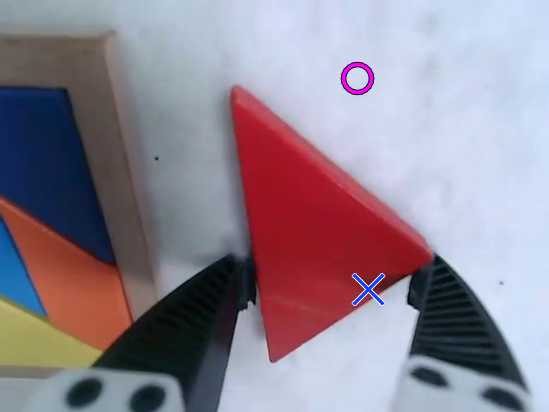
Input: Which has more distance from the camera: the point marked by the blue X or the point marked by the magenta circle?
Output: The point marked by the blue X.
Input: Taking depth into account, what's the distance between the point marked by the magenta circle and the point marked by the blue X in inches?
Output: 2.6 inches.
